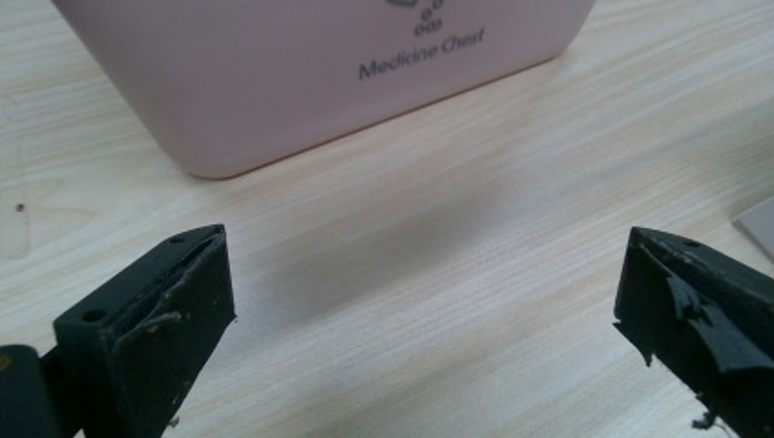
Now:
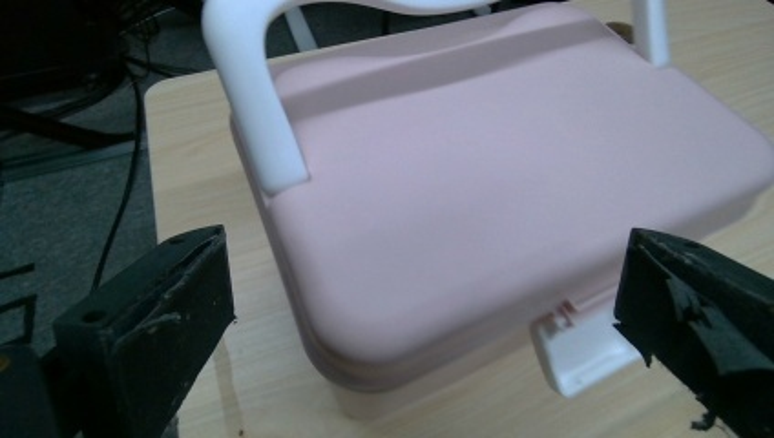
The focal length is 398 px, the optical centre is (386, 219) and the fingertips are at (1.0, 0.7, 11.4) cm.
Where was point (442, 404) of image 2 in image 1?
[333, 164]
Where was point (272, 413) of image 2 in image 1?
[75, 183]
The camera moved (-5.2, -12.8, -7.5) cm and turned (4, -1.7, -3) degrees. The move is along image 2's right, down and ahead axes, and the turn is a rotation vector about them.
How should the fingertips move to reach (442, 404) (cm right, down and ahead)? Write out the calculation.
Match in image 1: (333, 164)
Lens distortion: small
Corrected for the turn = (333, 164) rotated by (-4, 1.7, 3) degrees = (348, 190)
Shift in y = 190 - 404 = -214 px
Pixels from centre = 190 - 219 = -29 px
Depth = (focal length × move down - pixels from centre × move ahead) / shift = (398 × (-12.8) - (-29) × (-7.5)) / (-214) = (-5094.4 - 217.5) / (-214) = -5311.9 / (-214) = 24.8 cm
Right of the camera = (x - centre x) × depth / focal length = (442 - 386) × 24.8 / 398 = 3.5 cm
Down from the camera = (y - centre y) × depth / focal length = (404 - 219) × 24.8 / 398 = 11.5 cm
From the fingertips = (right, down, depth) - fingertips = (3.5, 11.5, 24.8) - (1.0, 0.7, 11.4) = (2.5, 10.8, 13.4) cm
Is that point where the fingertips would close? no
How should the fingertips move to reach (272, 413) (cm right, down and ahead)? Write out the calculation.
Match in image 1: (75, 183)
Lens distortion: small
Corrected for the turn = (75, 183) rotated by (-4, 1.7, 3) degrees = (97, 196)
Shift in y = 196 - 413 = -217 px
Pixels from centre = 196 - 219 = -23 px
Depth = (focal length × move down - pixels from centre × move ahead) / shift = (398 × (-12.8) - (-23) × (-7.5)) / (-217) = (-5094.4 - 172.5) / (-217) = -5266.9 / (-217) = 24.3 cm
Right of the camera = (x - centre x) × depth / focal length = (272 - 386) × 24.3 / 398 = -7.0 cm
Down from the camera = (y - centre y) × depth / focal length = (413 - 219) × 24.3 / 398 = 11.8 cm
From the fingertips = (right, down, depth) - fingertips = (-7.0, 11.8, 24.3) - (1.0, 0.7, 11.4) = (-8.0, 11.1, 12.9) cm
Is that point where the fingertips would close? no
